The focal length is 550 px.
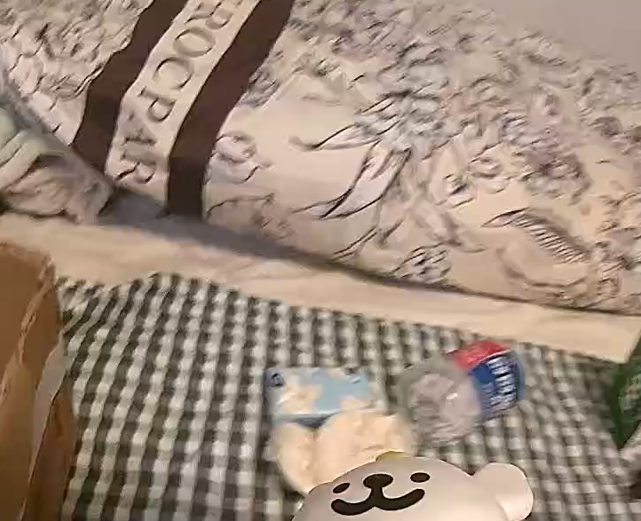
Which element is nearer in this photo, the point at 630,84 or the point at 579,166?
the point at 579,166

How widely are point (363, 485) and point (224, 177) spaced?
1.336ft

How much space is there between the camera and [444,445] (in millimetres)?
380

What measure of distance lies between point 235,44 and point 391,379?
0.33 meters

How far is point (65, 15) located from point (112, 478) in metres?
0.48

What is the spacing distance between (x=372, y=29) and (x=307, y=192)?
280 mm

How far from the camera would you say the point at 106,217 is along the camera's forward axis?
592mm

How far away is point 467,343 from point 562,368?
0.335 ft

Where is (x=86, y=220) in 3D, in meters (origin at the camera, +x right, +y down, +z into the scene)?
(-0.260, -0.057, 0.576)

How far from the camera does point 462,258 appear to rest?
0.52 meters

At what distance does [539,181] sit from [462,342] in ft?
0.64

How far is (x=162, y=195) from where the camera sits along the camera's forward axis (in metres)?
0.49

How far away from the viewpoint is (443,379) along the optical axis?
367 millimetres

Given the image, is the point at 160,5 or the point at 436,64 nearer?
the point at 160,5

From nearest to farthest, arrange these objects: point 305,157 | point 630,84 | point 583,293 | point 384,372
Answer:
1. point 384,372
2. point 305,157
3. point 583,293
4. point 630,84

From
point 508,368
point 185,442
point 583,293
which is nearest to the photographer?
point 185,442

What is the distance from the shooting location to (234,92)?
47.3 centimetres

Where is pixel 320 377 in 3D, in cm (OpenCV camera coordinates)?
(0.0, 8.4, 38.8)

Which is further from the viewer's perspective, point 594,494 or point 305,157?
point 305,157

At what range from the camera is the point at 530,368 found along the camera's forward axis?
479mm

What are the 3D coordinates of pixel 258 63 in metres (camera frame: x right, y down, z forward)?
(-0.059, -0.185, 0.482)

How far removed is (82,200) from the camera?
56.4cm

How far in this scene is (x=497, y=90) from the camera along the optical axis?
1.941 ft
